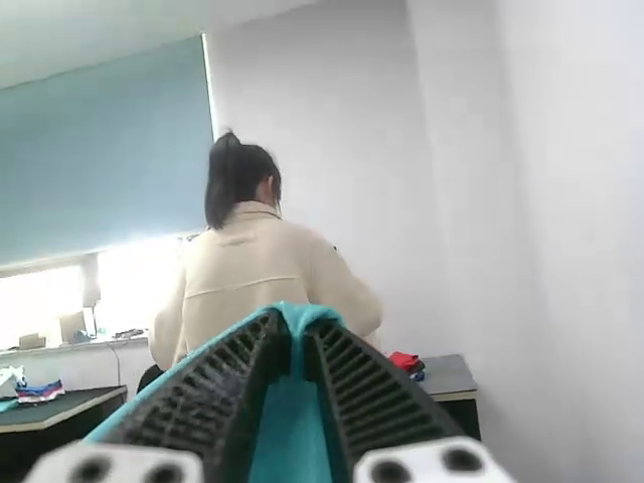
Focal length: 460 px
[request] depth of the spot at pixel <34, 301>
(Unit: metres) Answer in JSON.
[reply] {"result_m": 2.41}
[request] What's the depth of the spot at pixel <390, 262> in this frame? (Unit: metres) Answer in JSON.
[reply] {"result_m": 1.87}
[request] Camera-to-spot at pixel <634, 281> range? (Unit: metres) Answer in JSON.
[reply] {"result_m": 1.11}
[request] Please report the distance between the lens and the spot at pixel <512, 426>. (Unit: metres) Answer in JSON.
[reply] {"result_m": 1.70}
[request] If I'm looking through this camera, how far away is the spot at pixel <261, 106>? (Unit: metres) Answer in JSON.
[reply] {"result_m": 2.05}
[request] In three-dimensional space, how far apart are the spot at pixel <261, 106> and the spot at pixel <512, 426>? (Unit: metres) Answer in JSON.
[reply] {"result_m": 1.65}
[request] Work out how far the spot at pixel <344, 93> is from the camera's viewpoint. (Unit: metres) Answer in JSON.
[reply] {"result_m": 1.94}
